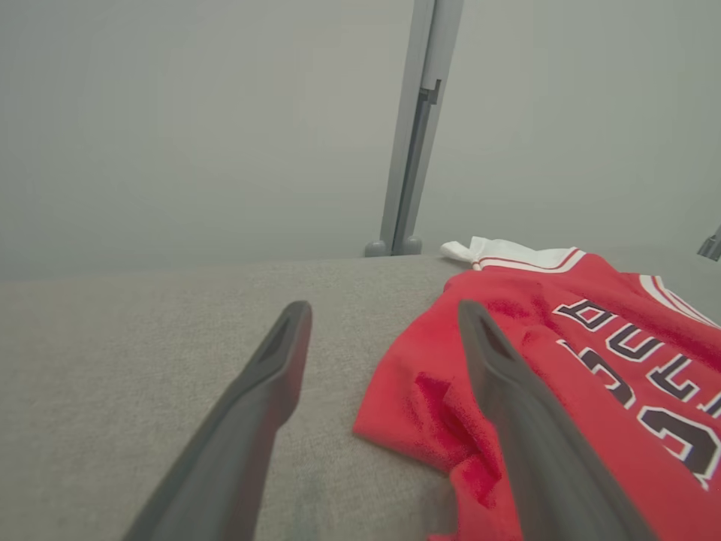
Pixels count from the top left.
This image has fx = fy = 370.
### What's the range from the camera to the spot at pixel (693,347)? (in cm)
24.3cm

### Which is the far one, the grey post at (411,128) or the spot at pixel (170,173)?
the grey post at (411,128)

### The spot at pixel (283,31) is it farther from camera than the spot at pixel (688,405)? Yes or no?
yes

### Pick the nearer of the spot at pixel (93,31) and the spot at pixel (606,191).
the spot at pixel (93,31)

### What's the camera's distance to the spot at pixel (203,123)? (in cm)
48.9cm

